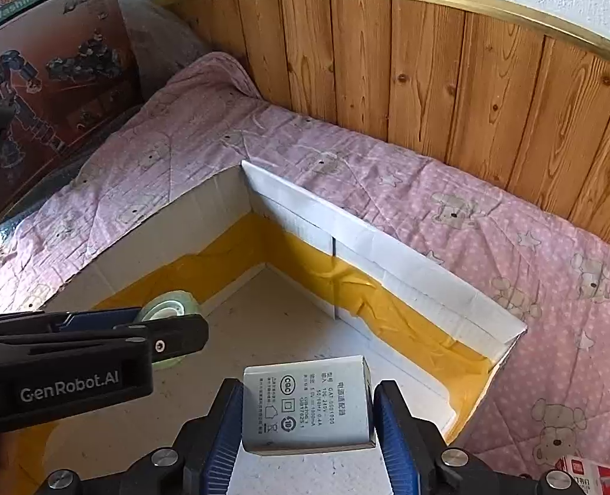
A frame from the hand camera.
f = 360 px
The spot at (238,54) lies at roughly 58.0 centimetres from the camera.
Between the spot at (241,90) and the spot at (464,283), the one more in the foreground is the spot at (464,283).
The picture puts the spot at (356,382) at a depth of 10.7 centimetres.
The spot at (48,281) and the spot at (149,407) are 24.4 centimetres apart.
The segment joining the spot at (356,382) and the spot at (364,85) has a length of 45.8 centimetres.
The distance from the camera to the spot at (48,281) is 37.3 centimetres.
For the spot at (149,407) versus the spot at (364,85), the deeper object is the spot at (364,85).
